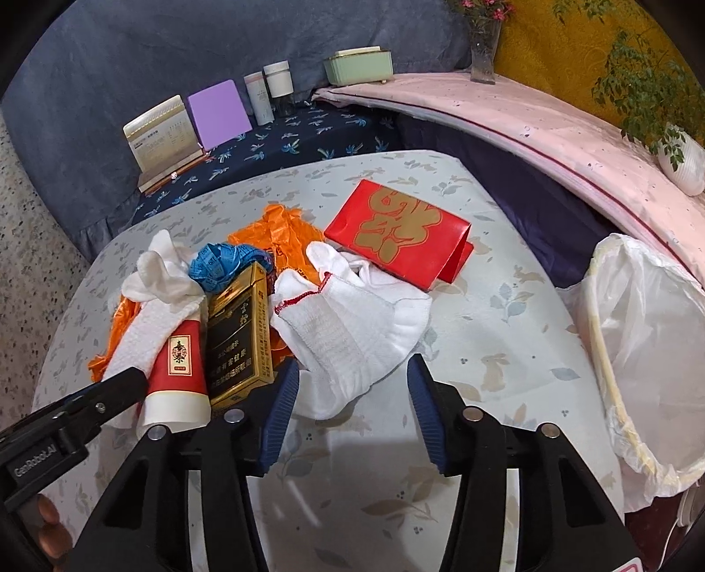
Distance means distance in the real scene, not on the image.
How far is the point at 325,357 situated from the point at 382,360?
0.030 m

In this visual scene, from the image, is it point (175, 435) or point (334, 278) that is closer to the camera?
point (175, 435)

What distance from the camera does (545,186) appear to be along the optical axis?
1.173ft

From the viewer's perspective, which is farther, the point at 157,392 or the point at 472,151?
the point at 472,151

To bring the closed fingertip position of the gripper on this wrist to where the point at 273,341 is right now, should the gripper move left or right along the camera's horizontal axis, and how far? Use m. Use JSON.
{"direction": "left", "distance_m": 0.047}

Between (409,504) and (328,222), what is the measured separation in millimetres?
218

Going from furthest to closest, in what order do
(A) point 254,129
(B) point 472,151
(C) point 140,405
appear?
(A) point 254,129
(B) point 472,151
(C) point 140,405

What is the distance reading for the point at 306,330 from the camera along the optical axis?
124 millimetres

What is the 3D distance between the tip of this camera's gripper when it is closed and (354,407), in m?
0.022

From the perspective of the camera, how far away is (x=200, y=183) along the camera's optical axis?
46.2 centimetres

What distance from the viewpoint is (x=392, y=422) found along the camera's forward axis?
126mm

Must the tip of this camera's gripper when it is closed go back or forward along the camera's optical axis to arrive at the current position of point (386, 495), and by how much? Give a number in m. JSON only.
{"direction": "back", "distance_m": 0.026}

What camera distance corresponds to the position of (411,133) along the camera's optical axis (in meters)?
0.597

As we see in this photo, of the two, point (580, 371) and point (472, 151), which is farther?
point (472, 151)

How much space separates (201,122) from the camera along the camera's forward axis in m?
0.585

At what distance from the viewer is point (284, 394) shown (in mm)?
91

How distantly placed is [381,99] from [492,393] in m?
0.582

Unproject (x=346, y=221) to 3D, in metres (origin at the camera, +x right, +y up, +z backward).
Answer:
(-0.005, 0.051, -0.183)

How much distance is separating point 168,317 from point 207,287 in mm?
43

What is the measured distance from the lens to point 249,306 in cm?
15.3

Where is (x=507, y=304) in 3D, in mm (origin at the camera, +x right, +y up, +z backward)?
(98, -5, -155)

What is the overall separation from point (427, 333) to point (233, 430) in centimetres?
11.8

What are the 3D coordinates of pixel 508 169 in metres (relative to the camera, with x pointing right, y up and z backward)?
(0.294, 0.242, -0.421)

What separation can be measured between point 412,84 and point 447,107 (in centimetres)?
35.4

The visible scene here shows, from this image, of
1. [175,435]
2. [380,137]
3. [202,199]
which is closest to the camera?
[175,435]

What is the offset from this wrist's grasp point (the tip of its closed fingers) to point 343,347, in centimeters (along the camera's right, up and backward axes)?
(-0.7, 1.1, -0.2)

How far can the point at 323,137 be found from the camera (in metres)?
0.526
